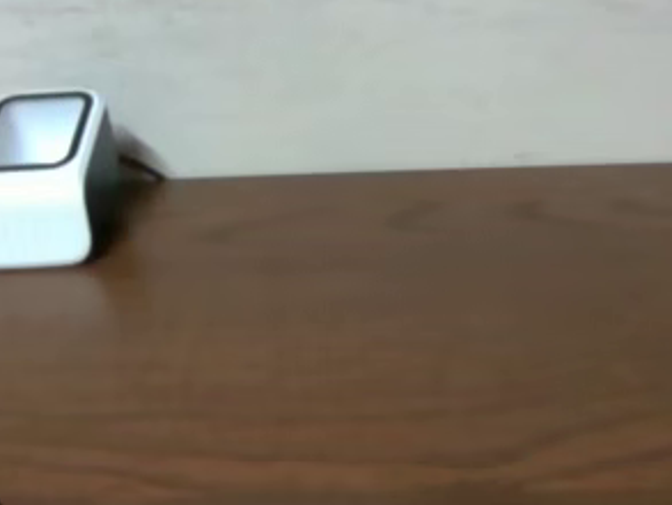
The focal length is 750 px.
### If I'm looking through this camera, how far away is point <260, 214>?
Its depth is about 56.0 cm.

### Give the depth of point <480, 407> relative to the camera.
Around 35.5 cm.

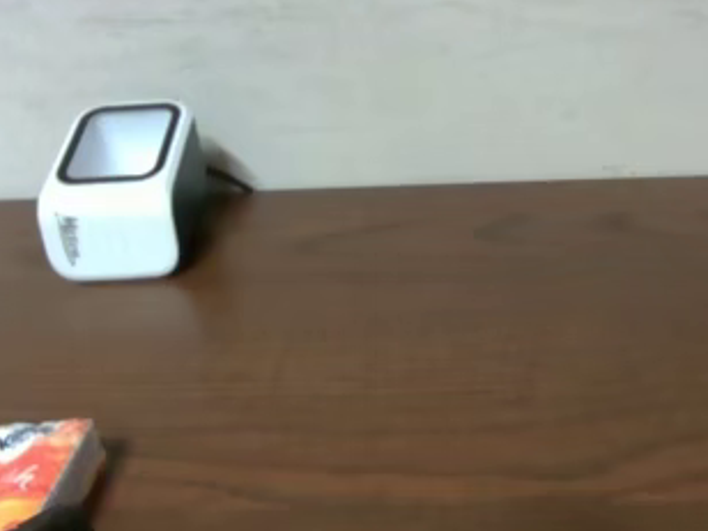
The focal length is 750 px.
### If I'm looking through this camera, how far away is point <364, 35>?
Its depth is about 57.0 cm.

### Give the depth of point <658, 226> relative to the camera.
Around 50.5 cm.

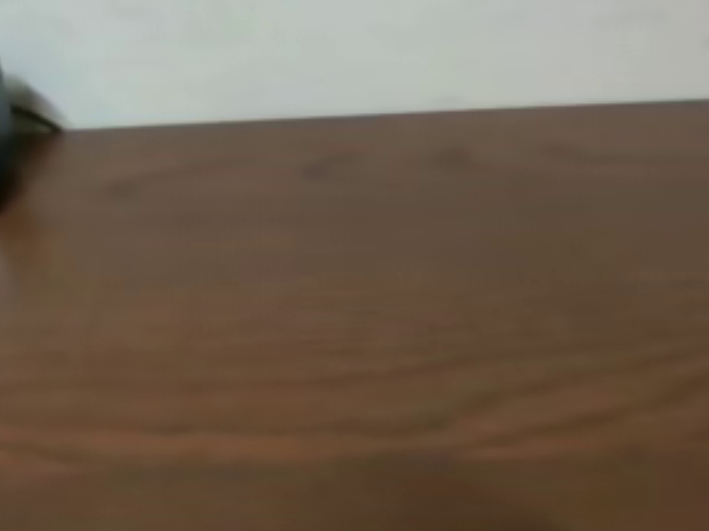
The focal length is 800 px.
### If I'm looking through this camera, how far away is point <505, 43>?
Its depth is about 59.0 cm.

### Give the depth of point <230, 421> relative to the camera.
Around 34.2 cm.

